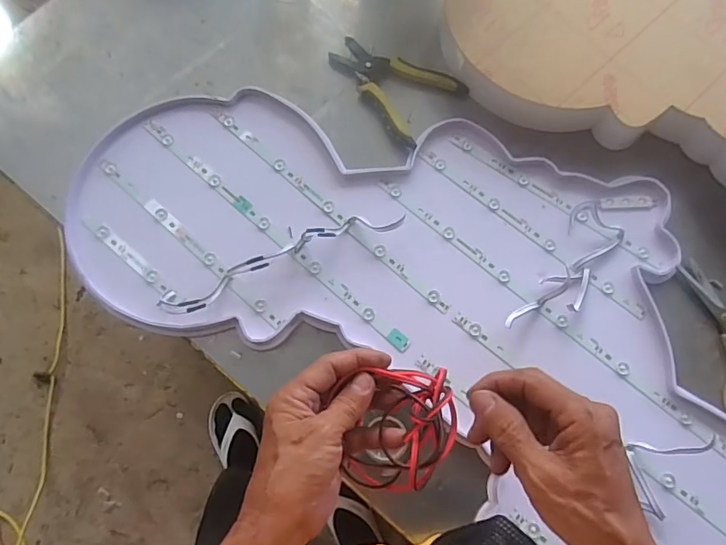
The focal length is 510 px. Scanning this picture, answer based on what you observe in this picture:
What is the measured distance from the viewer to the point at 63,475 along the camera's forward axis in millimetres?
1255

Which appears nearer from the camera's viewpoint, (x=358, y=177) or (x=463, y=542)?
(x=463, y=542)

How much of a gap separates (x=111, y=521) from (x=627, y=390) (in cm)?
122.3

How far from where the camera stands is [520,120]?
613 mm

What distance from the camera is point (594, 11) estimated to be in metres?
0.588

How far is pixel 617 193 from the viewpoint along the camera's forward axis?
57.5 centimetres

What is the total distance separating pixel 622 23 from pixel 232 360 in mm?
588

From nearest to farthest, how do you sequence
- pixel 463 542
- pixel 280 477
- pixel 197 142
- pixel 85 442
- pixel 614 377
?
1. pixel 280 477
2. pixel 463 542
3. pixel 614 377
4. pixel 197 142
5. pixel 85 442

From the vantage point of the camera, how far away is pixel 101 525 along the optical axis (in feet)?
4.040

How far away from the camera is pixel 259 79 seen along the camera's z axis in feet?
2.089

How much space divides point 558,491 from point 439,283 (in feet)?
0.944

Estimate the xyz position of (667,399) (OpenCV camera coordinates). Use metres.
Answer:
(0.318, 0.133, 0.516)

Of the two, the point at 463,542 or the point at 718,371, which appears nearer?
the point at 463,542

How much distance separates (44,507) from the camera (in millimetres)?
1232

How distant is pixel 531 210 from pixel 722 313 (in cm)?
23.3

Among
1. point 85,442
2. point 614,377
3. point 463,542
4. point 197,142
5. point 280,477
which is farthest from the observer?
point 85,442

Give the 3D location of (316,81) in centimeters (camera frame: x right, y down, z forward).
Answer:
(-5.7, -23.9, 63.4)

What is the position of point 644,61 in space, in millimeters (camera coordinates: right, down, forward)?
(326, -243, 572)

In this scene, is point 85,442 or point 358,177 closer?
point 358,177

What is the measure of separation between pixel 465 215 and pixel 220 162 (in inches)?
11.30

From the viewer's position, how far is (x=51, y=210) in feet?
1.879

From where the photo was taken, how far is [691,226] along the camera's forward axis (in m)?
0.578

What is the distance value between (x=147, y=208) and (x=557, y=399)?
468mm
